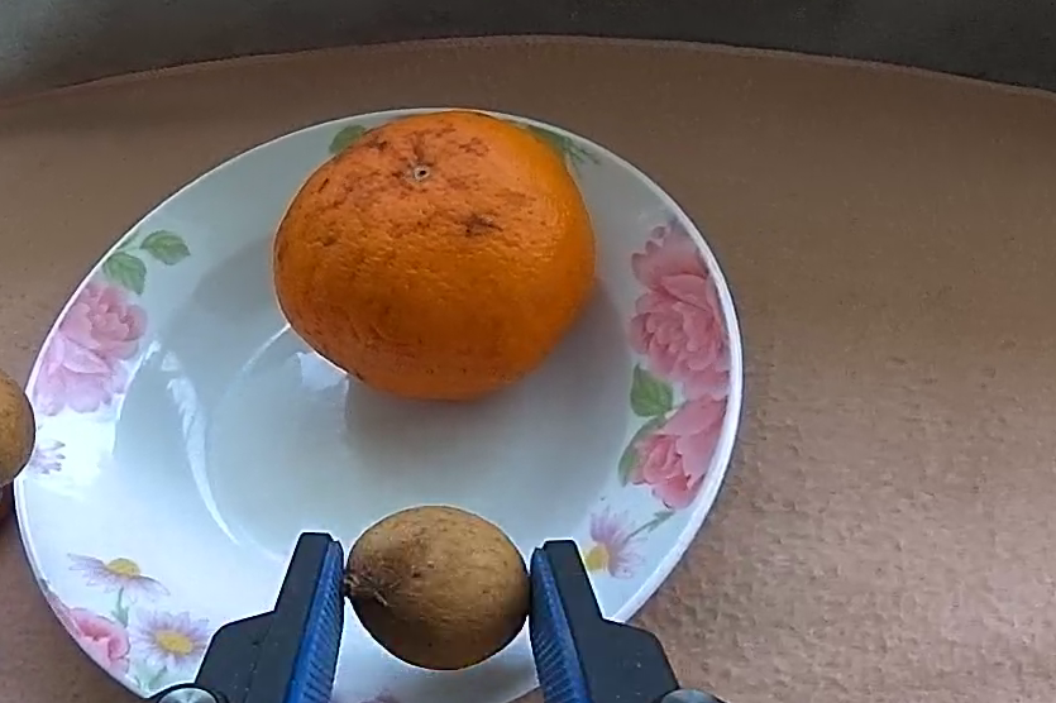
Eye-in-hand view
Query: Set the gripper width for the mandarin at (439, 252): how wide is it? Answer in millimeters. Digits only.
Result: 67
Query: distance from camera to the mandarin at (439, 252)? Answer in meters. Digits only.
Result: 0.156
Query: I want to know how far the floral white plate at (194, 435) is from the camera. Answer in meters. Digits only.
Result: 0.202
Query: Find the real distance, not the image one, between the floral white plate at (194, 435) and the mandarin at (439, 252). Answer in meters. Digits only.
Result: 0.090
